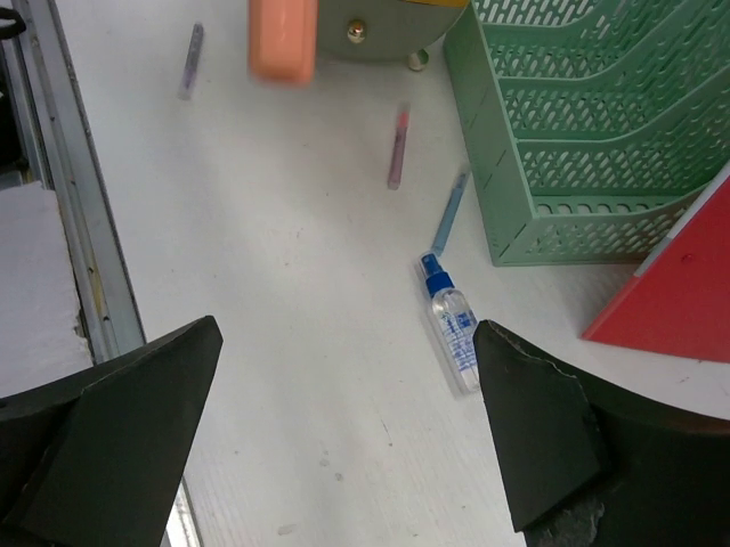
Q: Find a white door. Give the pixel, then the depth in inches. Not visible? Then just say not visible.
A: not visible
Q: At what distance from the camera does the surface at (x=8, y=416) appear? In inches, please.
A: 2.7 inches
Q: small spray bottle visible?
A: yes
